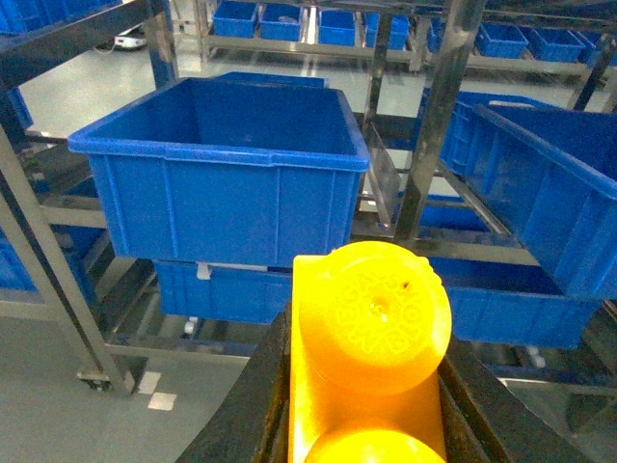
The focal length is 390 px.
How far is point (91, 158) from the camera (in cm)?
46.6
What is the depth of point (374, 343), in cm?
6.7
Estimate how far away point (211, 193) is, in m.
0.49
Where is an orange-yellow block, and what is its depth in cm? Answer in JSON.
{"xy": [371, 333], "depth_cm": 6.8}
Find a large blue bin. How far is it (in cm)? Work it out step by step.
Position in the image: (223, 169)
Opposite edges: (89, 161), (360, 178)
Size in the image = sqrt((360 - 89)^2 + (178 - 161)^2) = 272 px
Actual size ≈ 33.1 cm
Depth = focal length * actual size / size in the image = 390 * 33.1 / 272 = 47.5 cm
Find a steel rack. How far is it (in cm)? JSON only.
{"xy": [434, 107], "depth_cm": 54.3}
